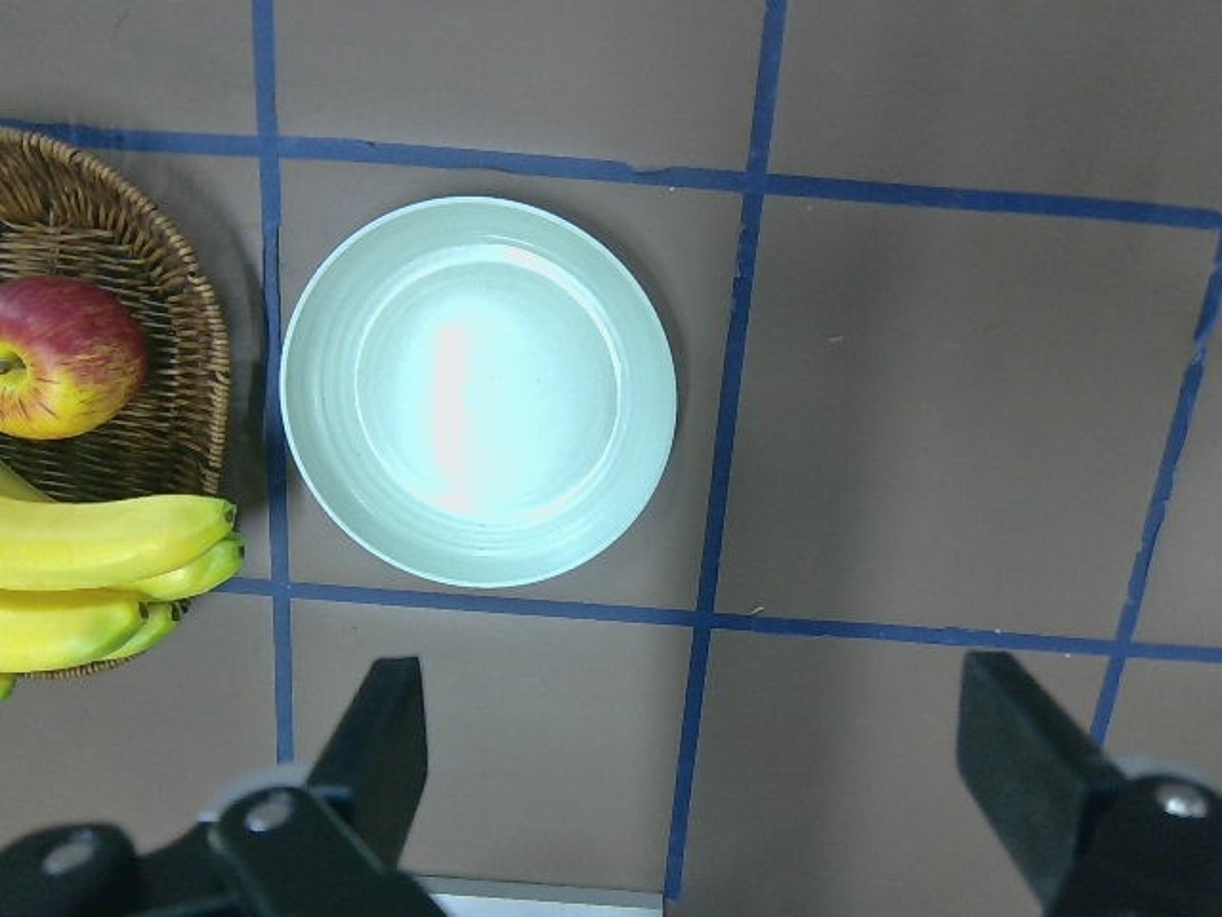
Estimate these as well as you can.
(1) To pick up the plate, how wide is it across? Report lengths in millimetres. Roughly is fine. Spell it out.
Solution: one hundred ninety-six millimetres
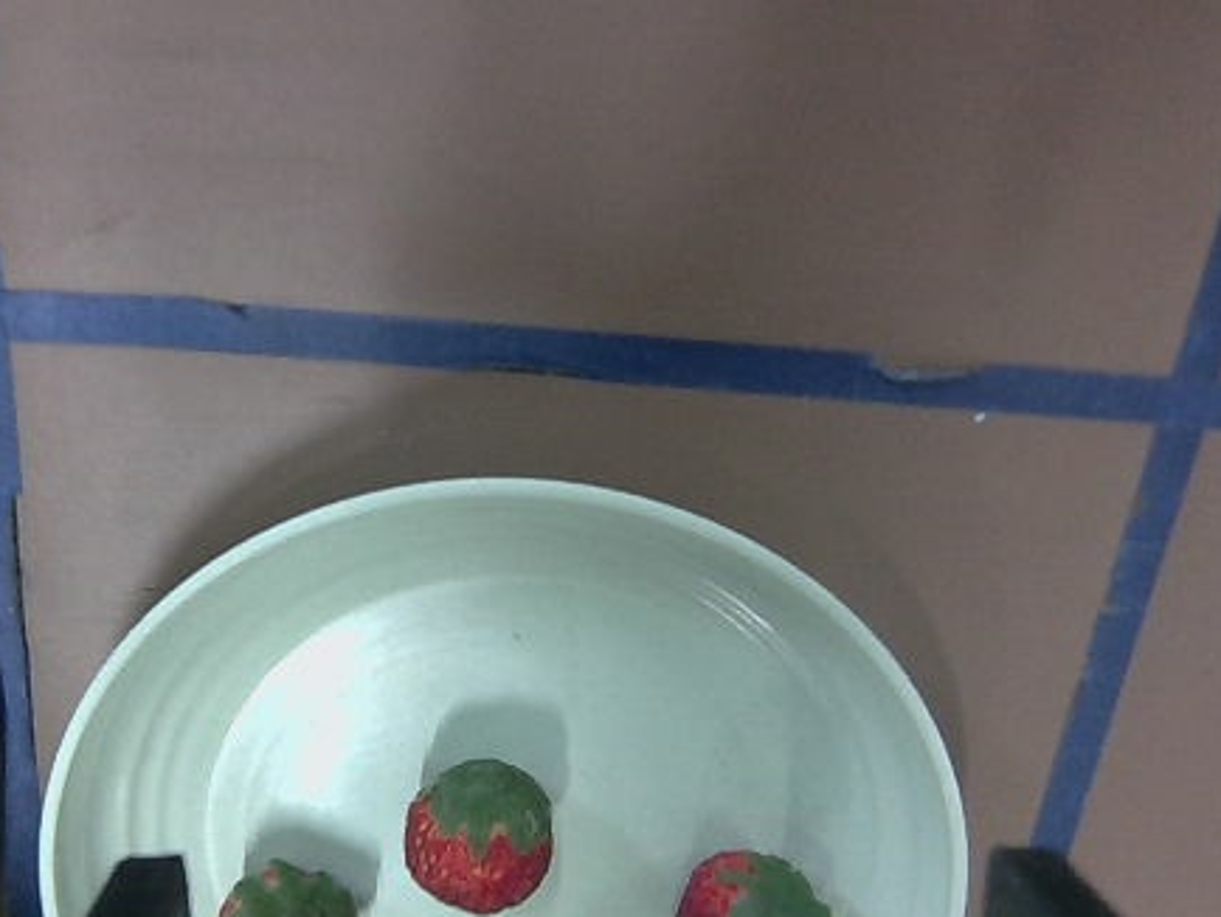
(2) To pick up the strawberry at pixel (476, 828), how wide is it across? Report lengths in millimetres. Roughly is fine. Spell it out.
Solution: thirty millimetres
